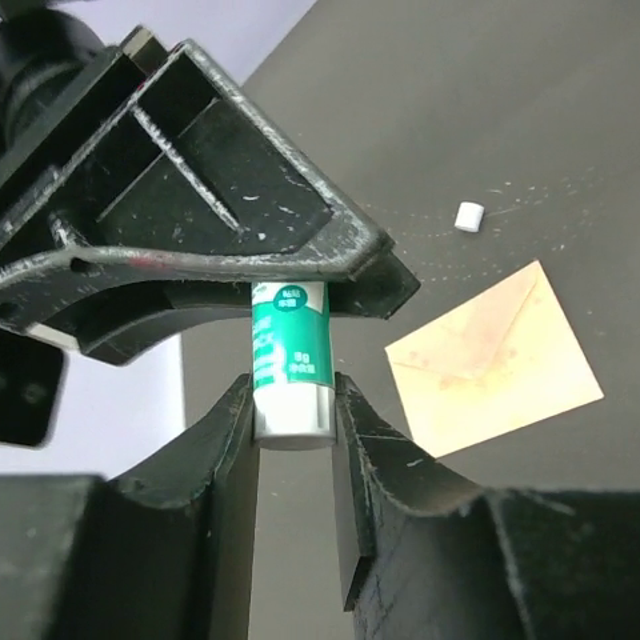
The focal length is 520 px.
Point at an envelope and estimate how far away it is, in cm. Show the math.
Location: (498, 366)
Opposite edges: (404, 409), (570, 328)
Size in pixels = √((570 − 404)² + (409 − 328)²) = 185 px
Real size ≈ 15.9 cm
Depth = focal length × real size / size in pixels = 520 × 15.9 / 185 = 44.7 cm
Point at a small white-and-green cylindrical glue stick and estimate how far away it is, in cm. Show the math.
Location: (291, 326)
Opposite edges: (254, 367), (333, 365)
Size in pixels = √((333 − 254)² + (367 − 365)²) = 79 px
Real size ≈ 1.9 cm
Depth = focal length × real size / size in pixels = 520 × 1.9 / 79 = 12.5 cm
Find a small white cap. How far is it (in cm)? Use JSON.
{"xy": [471, 212], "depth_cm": 43.9}
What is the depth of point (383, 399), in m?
0.498
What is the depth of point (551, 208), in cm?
40.2
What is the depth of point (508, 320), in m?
0.414
